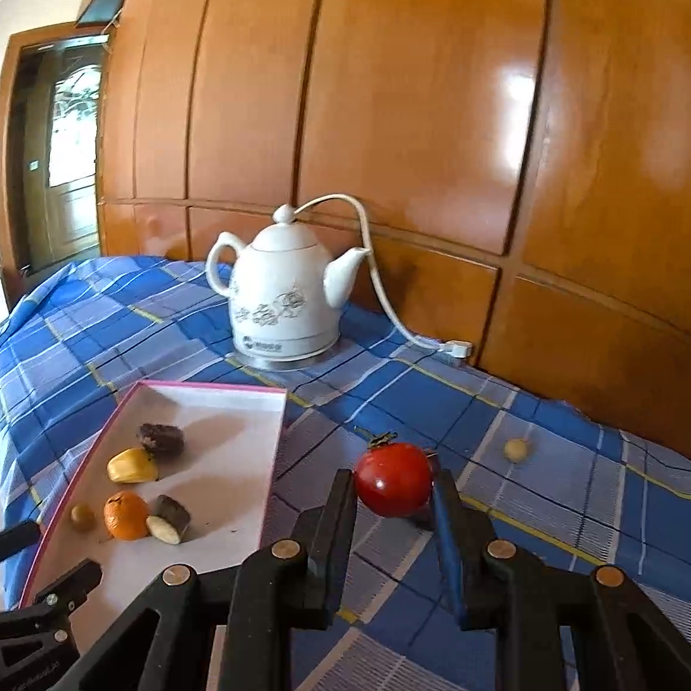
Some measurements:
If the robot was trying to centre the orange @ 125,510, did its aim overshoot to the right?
Yes
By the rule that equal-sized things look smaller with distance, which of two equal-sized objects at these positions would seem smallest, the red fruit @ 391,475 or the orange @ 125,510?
The orange
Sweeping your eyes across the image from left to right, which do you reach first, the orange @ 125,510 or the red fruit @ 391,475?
The orange
